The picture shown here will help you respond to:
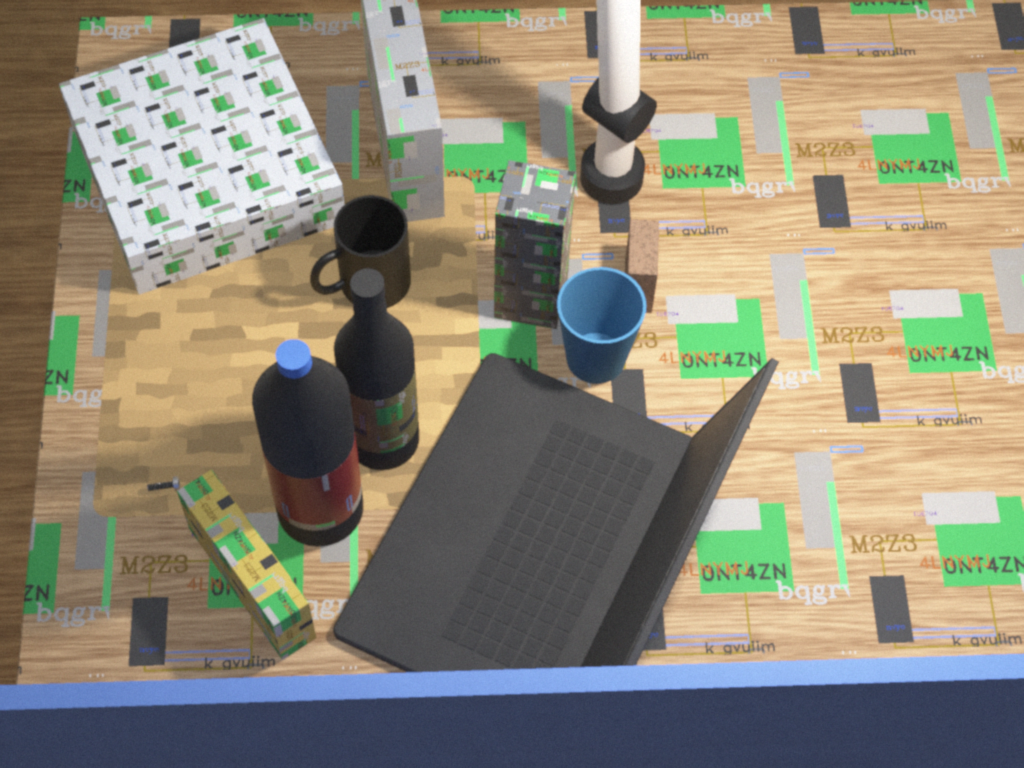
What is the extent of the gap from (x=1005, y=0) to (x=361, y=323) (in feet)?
3.215

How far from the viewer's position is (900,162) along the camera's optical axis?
2.084 m

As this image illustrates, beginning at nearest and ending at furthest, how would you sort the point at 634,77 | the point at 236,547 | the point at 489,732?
the point at 489,732
the point at 236,547
the point at 634,77

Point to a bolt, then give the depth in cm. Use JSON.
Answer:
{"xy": [165, 485], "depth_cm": 186.4}

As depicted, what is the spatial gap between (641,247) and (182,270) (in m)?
0.491

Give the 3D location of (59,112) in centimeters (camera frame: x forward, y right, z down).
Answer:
(312.9, -76.7, -46.0)

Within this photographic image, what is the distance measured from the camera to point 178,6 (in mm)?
3244

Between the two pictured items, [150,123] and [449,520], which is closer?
[449,520]

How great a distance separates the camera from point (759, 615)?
5.962ft

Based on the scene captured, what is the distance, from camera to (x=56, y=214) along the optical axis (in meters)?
3.029

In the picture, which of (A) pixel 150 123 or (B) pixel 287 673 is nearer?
(B) pixel 287 673

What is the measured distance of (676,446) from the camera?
189.2cm

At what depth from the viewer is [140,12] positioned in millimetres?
3236

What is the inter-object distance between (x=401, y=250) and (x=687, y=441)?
35.4cm

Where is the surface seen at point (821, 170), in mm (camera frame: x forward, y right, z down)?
(2077, 348, -240)

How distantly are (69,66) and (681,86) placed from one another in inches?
56.37

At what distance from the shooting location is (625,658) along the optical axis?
1.574 metres

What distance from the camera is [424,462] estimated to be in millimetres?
1892
